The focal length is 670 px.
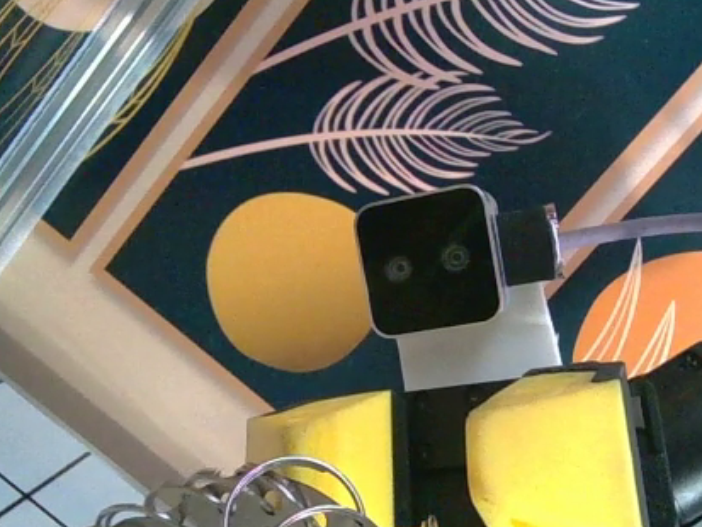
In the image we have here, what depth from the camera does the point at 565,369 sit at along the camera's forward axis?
0.164 m

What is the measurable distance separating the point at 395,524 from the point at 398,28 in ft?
1.791

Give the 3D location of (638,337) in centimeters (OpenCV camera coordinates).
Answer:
(27.9, 7.1, 62.6)

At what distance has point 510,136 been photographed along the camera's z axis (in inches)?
24.69

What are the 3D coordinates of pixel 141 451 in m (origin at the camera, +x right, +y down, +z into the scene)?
(-0.215, 0.195, 0.703)

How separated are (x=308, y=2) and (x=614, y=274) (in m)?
0.380

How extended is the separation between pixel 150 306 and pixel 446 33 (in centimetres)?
38.8

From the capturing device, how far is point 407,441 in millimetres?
187

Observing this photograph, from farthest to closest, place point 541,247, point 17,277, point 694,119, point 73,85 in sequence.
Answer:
point 17,277, point 73,85, point 694,119, point 541,247

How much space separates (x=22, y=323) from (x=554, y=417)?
2.283 ft

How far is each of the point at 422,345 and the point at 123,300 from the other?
54.5 cm

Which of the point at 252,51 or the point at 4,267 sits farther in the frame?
the point at 4,267

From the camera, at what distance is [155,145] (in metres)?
0.675

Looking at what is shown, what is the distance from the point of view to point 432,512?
0.184m

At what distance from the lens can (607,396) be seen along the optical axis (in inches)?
4.81

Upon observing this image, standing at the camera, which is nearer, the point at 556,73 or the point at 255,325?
the point at 556,73

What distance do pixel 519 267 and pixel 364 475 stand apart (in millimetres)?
84

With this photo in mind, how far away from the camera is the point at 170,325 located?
690mm

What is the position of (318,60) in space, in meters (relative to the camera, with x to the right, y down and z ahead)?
(-0.028, -0.186, 0.646)

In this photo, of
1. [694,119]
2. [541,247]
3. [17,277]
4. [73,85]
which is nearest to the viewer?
[541,247]

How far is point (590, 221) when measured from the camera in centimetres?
62.3

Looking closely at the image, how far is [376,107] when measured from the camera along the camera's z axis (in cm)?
64.3
